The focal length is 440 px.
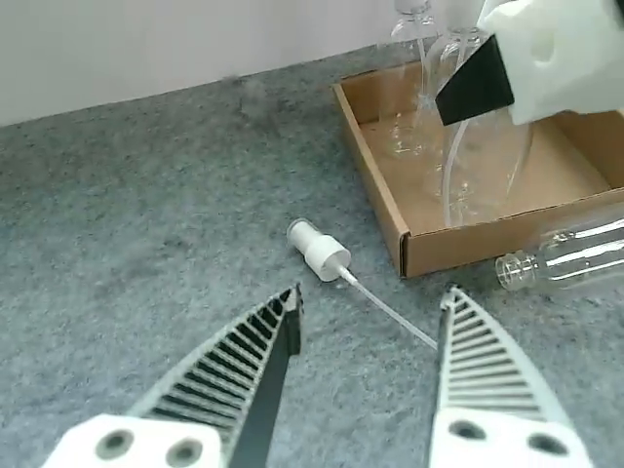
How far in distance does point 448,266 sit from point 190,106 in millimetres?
278

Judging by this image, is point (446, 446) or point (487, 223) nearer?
point (446, 446)

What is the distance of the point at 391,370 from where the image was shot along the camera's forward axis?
8.74 inches

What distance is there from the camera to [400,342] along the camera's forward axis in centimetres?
23.1

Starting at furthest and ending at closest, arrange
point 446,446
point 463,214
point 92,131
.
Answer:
point 92,131 > point 463,214 > point 446,446

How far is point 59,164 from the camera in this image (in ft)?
1.235

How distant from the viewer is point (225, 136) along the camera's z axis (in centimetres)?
36.7

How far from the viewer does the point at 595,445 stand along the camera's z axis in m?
0.188

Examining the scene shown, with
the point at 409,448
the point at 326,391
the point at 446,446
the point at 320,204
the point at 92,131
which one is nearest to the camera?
the point at 446,446

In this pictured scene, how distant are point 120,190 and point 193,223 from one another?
79 millimetres

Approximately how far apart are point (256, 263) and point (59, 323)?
0.126m

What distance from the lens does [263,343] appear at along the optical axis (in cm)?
10.9

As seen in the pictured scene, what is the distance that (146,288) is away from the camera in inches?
10.97

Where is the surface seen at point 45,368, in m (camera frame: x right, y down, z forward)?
(-0.153, 0.077, 0.253)

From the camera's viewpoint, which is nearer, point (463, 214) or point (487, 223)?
point (487, 223)

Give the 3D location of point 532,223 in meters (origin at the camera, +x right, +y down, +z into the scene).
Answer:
(0.115, -0.005, 0.231)

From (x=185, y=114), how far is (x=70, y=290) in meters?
0.185

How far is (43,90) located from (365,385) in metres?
0.399

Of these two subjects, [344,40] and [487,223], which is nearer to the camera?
[487,223]

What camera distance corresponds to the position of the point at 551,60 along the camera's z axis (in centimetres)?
13.3

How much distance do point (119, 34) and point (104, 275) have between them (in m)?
0.226

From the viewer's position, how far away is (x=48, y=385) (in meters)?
0.246

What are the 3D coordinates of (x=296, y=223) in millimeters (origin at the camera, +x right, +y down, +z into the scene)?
(-9, -6, 273)
